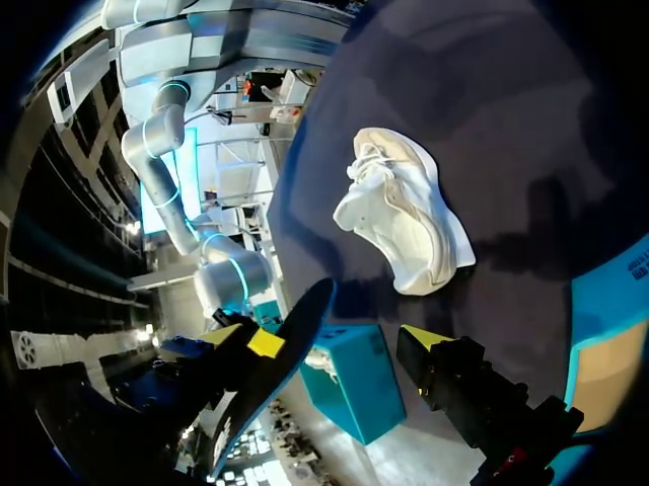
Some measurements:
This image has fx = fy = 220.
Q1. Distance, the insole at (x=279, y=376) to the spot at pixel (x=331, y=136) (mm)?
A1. 519mm.

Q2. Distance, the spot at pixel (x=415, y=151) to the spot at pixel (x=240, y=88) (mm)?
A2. 2787mm.

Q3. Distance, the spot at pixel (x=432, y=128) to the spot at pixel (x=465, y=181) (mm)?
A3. 98mm.

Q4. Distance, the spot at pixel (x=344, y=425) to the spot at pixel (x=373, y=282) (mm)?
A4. 435mm.

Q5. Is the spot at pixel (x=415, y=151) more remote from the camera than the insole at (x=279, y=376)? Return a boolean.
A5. True

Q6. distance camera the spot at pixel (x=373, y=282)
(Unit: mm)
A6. 464mm.

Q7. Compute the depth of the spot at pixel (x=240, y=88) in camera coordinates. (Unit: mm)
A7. 1992mm.

